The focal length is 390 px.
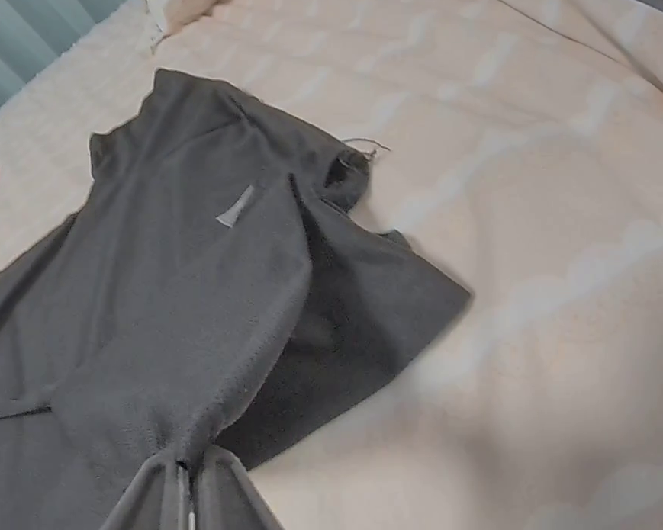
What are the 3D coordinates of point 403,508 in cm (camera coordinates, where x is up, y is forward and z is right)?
(-8.6, 13.6, 3.1)

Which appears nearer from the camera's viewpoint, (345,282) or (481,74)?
(345,282)

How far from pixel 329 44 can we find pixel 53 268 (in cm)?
31.8

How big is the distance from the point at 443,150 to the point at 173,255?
168 mm

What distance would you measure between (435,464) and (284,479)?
0.190ft

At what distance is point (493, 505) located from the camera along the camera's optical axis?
130 mm

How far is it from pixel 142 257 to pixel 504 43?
11.11 inches

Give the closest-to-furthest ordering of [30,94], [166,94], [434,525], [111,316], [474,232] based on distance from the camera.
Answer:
[434,525]
[474,232]
[111,316]
[166,94]
[30,94]

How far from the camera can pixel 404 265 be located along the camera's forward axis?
173mm

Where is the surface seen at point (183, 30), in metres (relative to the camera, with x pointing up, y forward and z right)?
(0.343, 0.489, -0.191)

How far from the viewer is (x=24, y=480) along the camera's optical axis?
0.18m

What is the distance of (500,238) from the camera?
0.594ft

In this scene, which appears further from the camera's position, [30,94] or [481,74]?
[30,94]

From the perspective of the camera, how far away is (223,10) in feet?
1.58

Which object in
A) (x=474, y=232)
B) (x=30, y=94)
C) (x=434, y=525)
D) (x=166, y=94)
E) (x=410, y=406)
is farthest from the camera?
(x=30, y=94)

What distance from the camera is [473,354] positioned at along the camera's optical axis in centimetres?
16.1

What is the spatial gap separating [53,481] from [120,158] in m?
0.29

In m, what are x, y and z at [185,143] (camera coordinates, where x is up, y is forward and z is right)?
(0.098, 0.293, -0.112)

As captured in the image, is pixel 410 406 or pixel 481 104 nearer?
pixel 410 406

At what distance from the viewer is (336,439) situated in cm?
15.6

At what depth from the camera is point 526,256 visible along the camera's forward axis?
17.2cm

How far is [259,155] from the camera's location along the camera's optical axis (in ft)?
0.89

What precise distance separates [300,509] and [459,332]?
93 mm
